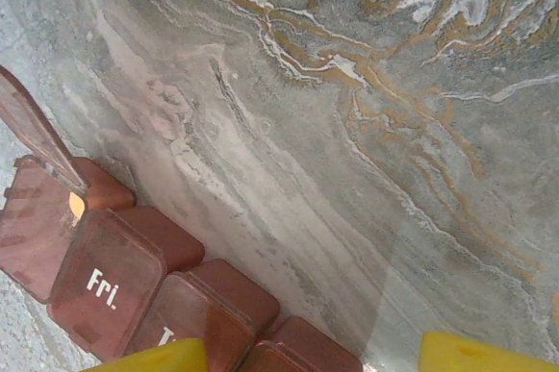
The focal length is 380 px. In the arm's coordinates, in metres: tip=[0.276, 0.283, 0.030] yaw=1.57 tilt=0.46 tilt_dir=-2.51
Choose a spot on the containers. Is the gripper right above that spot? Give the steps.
Containers: at (193, 311)
Going straight down, the gripper lands at: (313, 353)
Offset right in the picture ≈ -0.029 m
Offset up in the picture ≈ 0.010 m
Picture right, in the arm's axes = (cos(yaw), sin(yaw)) = (cos(1.57), sin(1.57)) = (0.001, 1.000)
Picture up, in the arm's axes = (-sin(yaw), cos(yaw)) = (-1.000, 0.001)
Move = offset right · picture right + offset up · picture up = -0.029 · (0.001, 1.000) + 0.010 · (-1.000, 0.001) = (-0.010, -0.029) m
Target = tip + move = (0.276, 0.283) + (-0.010, -0.029) = (0.266, 0.254) m
Distance to move = √((-0.010)² + (-0.029)²) = 0.031 m
Lined up (within 0.02 m)? 0.031 ≥ 0.02, so no
